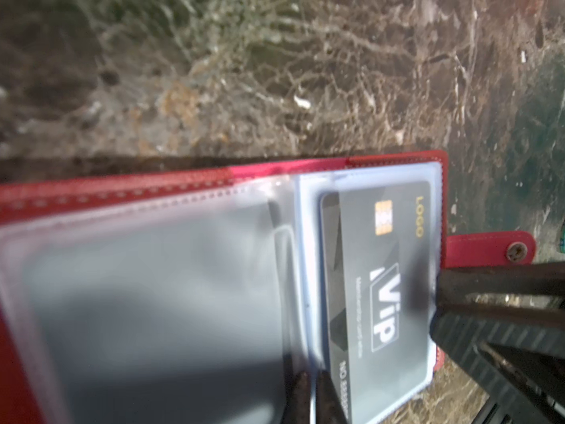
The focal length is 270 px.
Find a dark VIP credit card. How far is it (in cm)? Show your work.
Location: (377, 234)
Edge pixels: (376, 187), (381, 412)
Apparent span = √((381 − 376)² + (412 − 187)²) = 225 px
Real span ≈ 8.4 cm
Depth = focal length × real span / apparent span = 270 × 8.4 / 225 = 10.1 cm
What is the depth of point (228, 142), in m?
0.074
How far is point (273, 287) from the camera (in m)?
0.078
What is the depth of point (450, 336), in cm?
9.8
